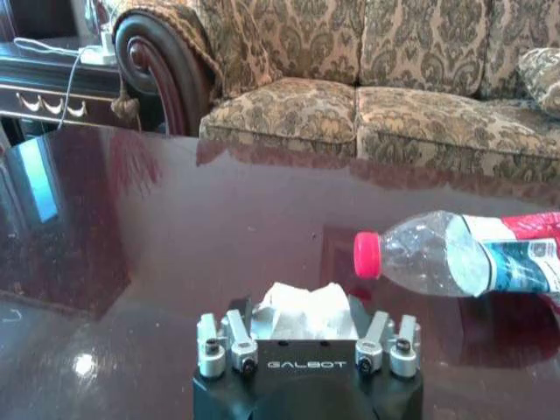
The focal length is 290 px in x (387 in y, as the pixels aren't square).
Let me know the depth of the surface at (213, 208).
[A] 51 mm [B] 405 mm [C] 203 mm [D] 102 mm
[B]
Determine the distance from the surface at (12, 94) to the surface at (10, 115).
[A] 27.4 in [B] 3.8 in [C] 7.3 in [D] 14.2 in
[B]
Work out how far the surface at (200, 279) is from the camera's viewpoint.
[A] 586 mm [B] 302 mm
[B]
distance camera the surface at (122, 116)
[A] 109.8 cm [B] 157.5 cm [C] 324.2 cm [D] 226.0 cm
[A]
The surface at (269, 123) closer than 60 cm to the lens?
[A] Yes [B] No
[B]
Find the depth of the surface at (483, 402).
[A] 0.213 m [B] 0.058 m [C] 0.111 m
[A]
